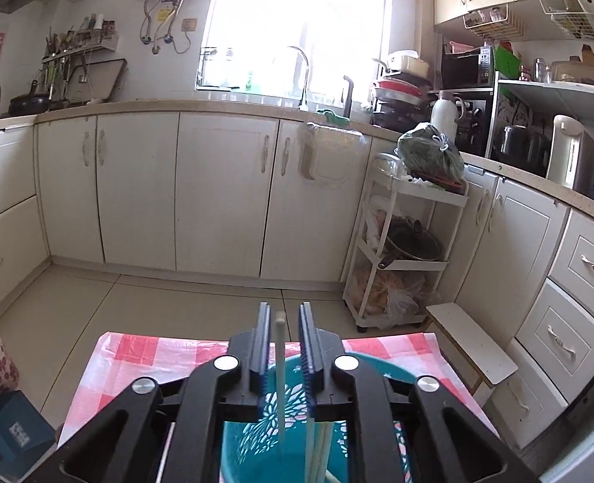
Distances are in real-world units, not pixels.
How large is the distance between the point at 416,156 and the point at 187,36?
134.6cm

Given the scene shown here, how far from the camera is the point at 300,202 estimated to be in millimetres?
1036

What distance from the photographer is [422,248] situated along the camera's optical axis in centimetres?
99.8

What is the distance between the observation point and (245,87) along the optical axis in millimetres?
1322

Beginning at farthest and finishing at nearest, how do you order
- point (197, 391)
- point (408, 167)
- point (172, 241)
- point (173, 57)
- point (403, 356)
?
point (173, 57)
point (172, 241)
point (408, 167)
point (403, 356)
point (197, 391)

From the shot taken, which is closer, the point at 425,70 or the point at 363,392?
the point at 363,392

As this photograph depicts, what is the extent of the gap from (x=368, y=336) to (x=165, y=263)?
90.5 centimetres

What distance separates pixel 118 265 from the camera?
3.381 ft

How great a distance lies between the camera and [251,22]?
3.846 feet

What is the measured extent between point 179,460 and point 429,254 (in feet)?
3.588

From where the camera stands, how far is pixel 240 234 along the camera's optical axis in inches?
41.63

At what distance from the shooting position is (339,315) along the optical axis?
1109 mm

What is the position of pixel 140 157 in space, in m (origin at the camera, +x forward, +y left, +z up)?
(0.860, 0.588, 0.322)

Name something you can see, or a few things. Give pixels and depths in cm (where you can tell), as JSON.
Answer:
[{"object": "chopstick", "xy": [279, 378]}, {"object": "blue basket", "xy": [283, 474], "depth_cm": 18.1}]

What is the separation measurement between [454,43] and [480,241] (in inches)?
49.56

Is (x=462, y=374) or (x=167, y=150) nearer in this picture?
(x=462, y=374)

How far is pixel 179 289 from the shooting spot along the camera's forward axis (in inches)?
42.57

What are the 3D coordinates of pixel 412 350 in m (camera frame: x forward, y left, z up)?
(0.378, -0.186, -0.172)
